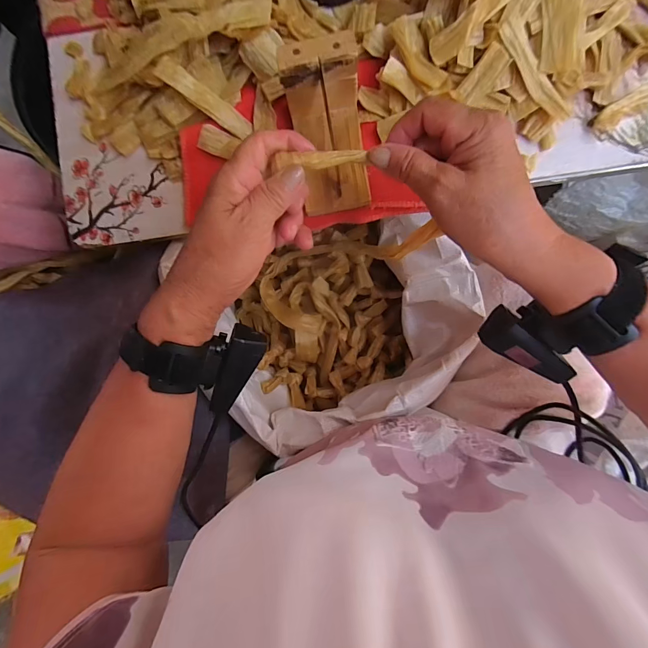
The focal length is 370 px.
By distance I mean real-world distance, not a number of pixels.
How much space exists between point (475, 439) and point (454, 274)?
16.7 centimetres

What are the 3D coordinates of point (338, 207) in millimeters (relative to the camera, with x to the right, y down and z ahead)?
(13, -105, 329)

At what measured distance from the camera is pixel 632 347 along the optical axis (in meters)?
0.223

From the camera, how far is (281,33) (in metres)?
0.332

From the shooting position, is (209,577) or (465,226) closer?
(209,577)

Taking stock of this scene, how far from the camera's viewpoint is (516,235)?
213mm

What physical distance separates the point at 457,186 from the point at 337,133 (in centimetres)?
16.4

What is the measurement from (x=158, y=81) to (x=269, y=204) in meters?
0.196

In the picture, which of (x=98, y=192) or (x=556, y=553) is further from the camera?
(x=98, y=192)

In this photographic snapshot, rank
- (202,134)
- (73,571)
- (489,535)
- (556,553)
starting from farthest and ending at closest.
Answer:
(202,134) > (73,571) > (489,535) > (556,553)

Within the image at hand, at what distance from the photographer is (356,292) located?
438mm

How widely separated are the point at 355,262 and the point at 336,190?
0.123 m

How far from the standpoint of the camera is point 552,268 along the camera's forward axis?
0.215 metres

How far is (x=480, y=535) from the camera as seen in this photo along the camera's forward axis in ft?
0.657

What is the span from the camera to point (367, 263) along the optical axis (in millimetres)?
442

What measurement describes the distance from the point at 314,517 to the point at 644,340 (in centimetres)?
22.0

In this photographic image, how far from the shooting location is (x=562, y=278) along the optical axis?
0.215 meters

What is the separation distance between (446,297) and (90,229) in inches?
14.66

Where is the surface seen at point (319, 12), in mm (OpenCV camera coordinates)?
(-4, -295, 347)

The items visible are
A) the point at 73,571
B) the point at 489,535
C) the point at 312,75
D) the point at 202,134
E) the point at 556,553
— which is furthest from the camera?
the point at 202,134

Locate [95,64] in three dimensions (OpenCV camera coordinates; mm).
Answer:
(-237, -269, 379)

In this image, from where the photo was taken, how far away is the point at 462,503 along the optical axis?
224 mm

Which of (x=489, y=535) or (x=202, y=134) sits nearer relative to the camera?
(x=489, y=535)
